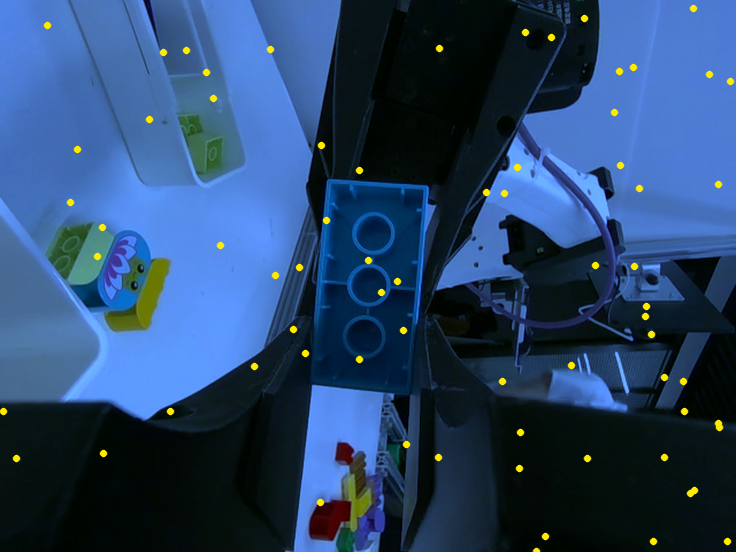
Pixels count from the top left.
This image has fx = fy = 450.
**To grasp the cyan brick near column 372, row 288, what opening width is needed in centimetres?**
3.1 cm

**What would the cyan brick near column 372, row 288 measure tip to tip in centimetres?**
6.3 cm

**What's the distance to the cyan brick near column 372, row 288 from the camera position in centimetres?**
13.8 cm

